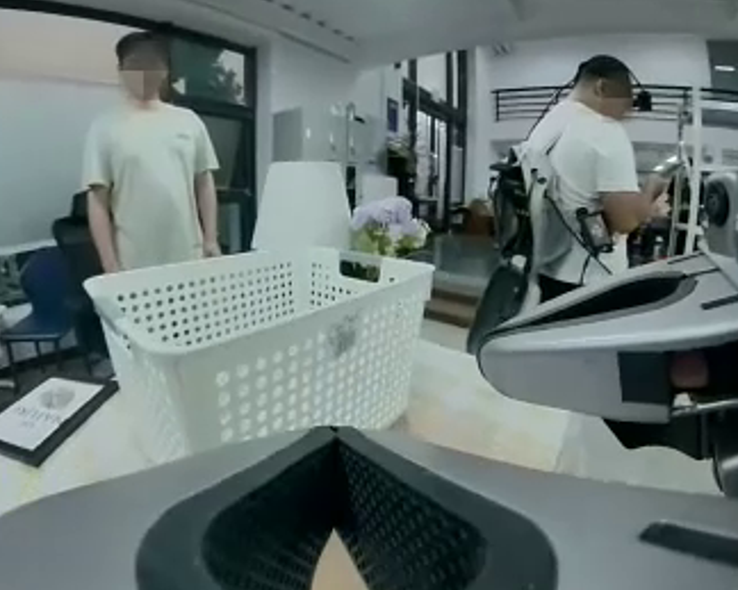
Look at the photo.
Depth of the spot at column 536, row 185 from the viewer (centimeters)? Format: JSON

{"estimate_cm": 109.3}

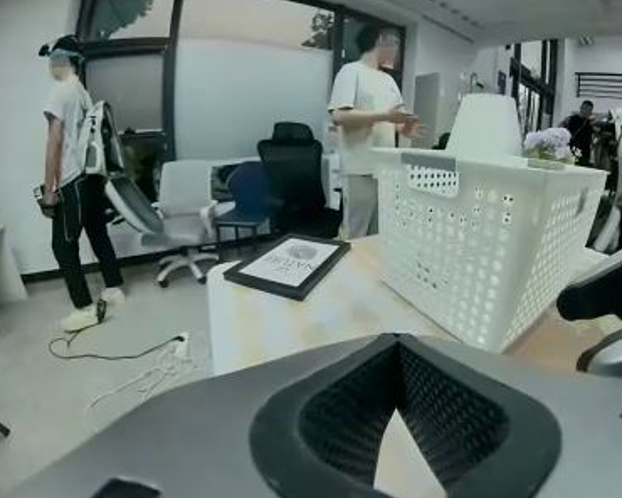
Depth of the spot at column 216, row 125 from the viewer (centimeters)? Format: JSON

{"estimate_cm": 238.7}

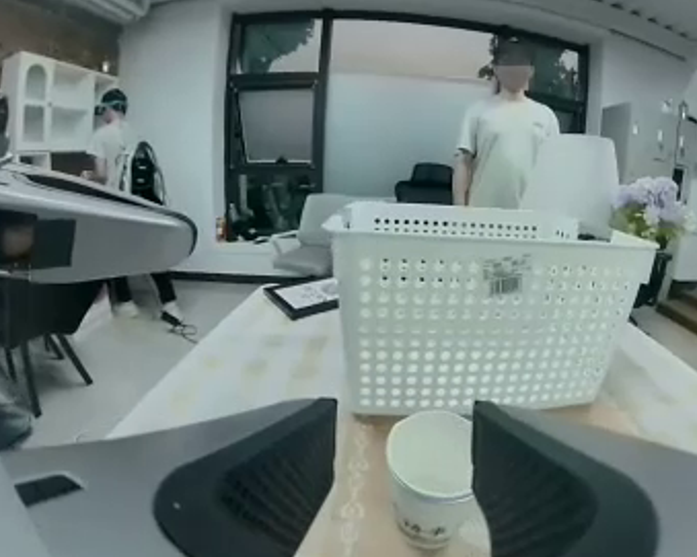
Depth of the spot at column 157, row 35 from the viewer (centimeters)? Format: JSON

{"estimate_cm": 229.4}

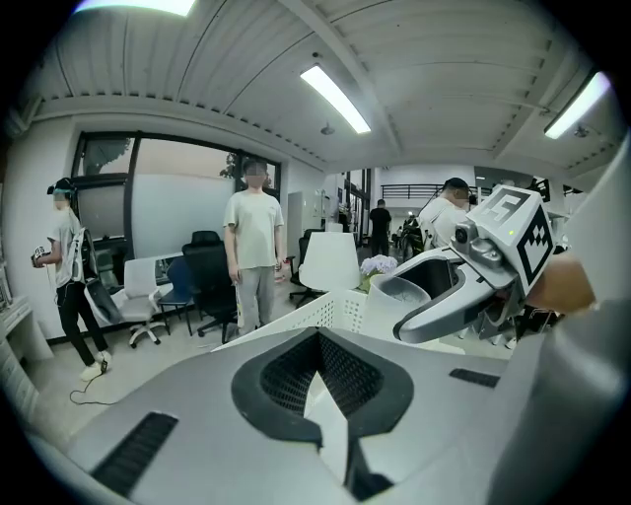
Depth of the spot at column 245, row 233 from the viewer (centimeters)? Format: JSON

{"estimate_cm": 109.0}

